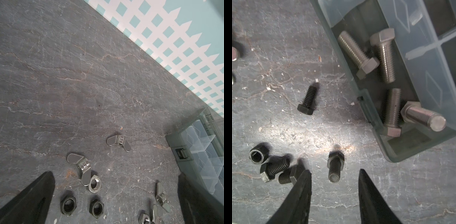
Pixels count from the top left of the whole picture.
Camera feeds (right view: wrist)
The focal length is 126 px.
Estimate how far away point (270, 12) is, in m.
0.148
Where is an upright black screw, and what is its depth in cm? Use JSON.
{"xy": [334, 164], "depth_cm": 15.3}
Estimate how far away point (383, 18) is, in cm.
14.1
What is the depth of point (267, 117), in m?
0.170
